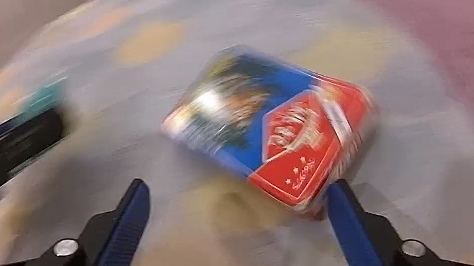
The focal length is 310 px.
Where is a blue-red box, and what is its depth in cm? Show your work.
Location: (273, 129)
Edges: (237, 175), (300, 68)
Size in the image = √((300 − 237)² + (175 − 68)²) = 124 px
Actual size ≈ 5.8 cm
Distance = focal length × actual size / size in the image = 310 × 5.8 / 124 = 14.5 cm
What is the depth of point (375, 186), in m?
0.126
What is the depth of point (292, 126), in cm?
13.3
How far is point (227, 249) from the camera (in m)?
0.133
